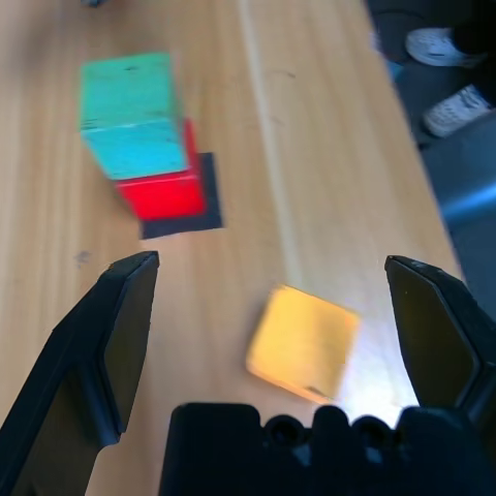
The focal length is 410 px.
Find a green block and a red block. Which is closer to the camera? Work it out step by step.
Green block: at (132, 123), depth ≈ 16.7 cm
Red block: at (171, 195), depth ≈ 21.4 cm
Comparison: 16.7 < 21.4
Closer: green block
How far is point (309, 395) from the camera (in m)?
0.160
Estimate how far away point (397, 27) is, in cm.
114.4
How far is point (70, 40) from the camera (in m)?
0.303
